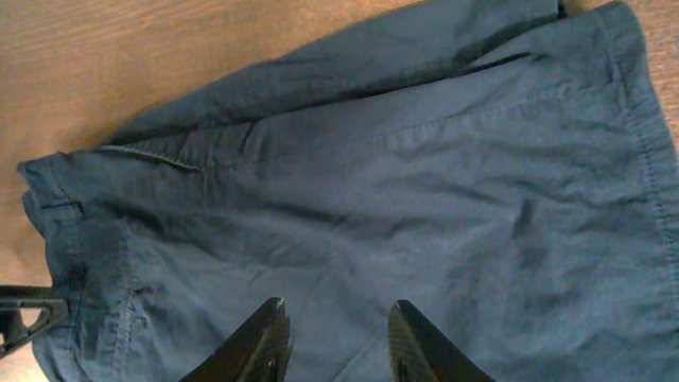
(1) Along the line the hand is pointing, how far ahead of the fingertips does the dark navy-blue cloth garment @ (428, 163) lie? No need to be exact.
Solution: about 15 cm
(2) gripper has to go left to reach the dark navy-blue cloth garment?
Solution: nope
